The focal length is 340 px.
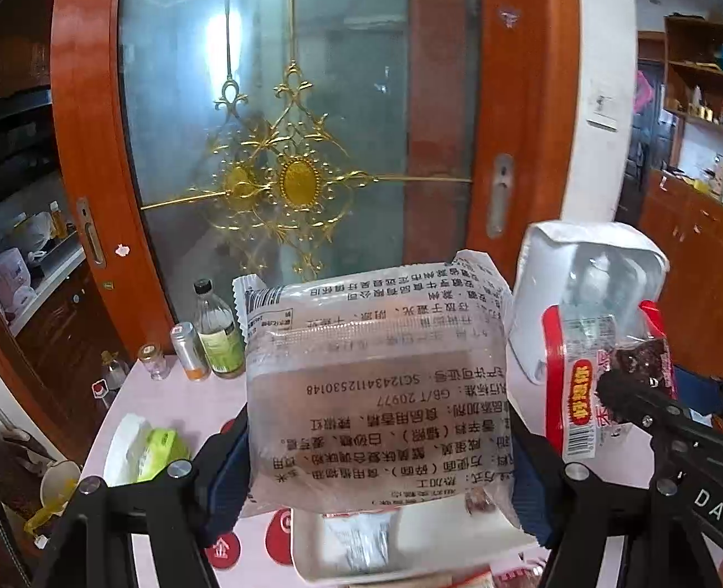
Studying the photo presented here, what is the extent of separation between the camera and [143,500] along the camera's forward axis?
59 millimetres

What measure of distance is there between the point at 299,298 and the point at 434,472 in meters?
0.065

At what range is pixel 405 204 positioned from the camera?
590mm

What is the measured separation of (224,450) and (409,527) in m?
0.408

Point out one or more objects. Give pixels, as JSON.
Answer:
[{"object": "clear wide packet", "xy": [377, 398]}]

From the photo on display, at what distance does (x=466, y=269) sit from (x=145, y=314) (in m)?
0.721

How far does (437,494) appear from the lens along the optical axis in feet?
0.238

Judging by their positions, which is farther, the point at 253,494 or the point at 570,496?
the point at 253,494

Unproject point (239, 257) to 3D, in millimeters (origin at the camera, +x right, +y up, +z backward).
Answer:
(-231, 70, -619)

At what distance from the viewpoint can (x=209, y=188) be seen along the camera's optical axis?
21.04 inches

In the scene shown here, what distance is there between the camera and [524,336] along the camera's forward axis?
0.580m

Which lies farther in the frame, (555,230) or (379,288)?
(555,230)

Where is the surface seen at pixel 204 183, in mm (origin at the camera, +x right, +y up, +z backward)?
(-274, 195, -527)

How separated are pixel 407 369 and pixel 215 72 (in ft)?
1.842

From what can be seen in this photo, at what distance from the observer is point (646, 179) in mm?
1840

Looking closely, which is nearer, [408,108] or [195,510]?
[195,510]

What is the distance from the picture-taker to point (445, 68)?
46.1 cm

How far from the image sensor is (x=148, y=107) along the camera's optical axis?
429 mm
